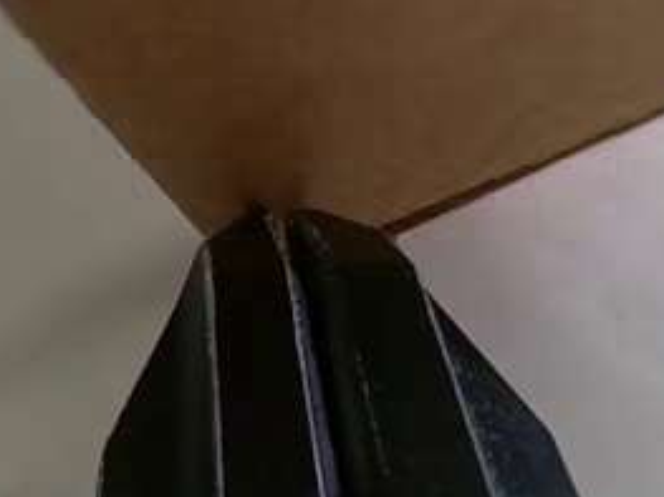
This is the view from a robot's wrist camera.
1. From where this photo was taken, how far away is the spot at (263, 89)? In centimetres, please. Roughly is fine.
8 centimetres
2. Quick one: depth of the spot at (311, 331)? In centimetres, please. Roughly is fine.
8 centimetres
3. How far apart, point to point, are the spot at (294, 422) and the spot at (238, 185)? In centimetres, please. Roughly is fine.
3 centimetres
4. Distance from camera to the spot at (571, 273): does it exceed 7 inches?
No
